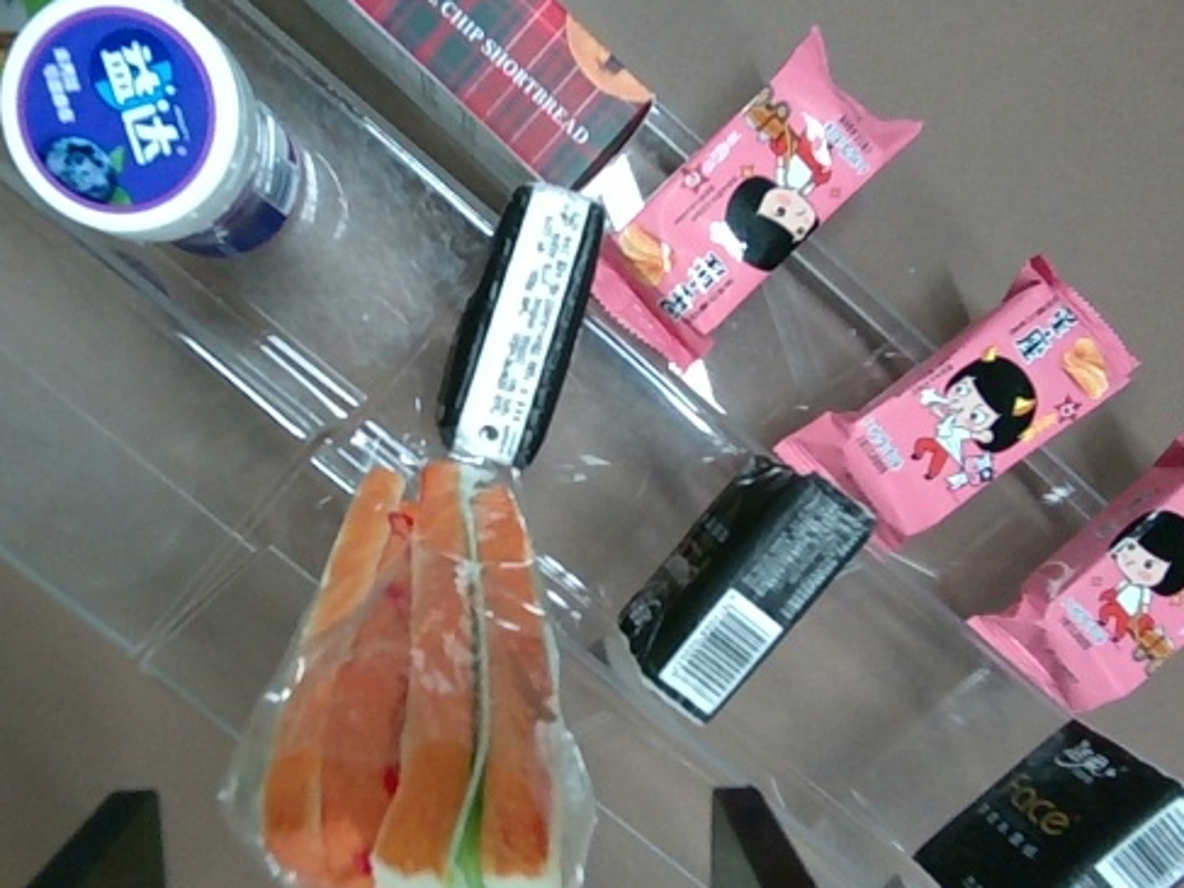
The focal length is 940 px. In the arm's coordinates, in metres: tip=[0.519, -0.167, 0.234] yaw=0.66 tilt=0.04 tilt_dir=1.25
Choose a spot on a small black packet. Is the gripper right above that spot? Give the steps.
Small black packet: pixel (1085, 833)
Spot straight below the gripper: (445, 797)
Error right in the picture ≈ 0.182 m
Error up in the picture ≈ -0.066 m
Picture right, in the arm's axes = (cos(yaw), sin(yaw)) = (cos(0.66), sin(0.66)) = (0.790, 0.613)
Picture up, in the arm's axes = (-sin(yaw), cos(yaw)) = (-0.613, 0.790)
Move = error right * picture right + error up * picture up = 0.182 * (0.790, 0.613) + (-0.066) * (-0.613, 0.790) = (0.184, 0.059) m
Goal = tip + move = (0.519, -0.167) + (0.184, 0.059) = (0.703, -0.108) m
Distance to move = sqrt(0.184^2 + 0.059^2) = 0.193 m
Lined up (within 0.02 m)? 0.193 >= 0.02, so no
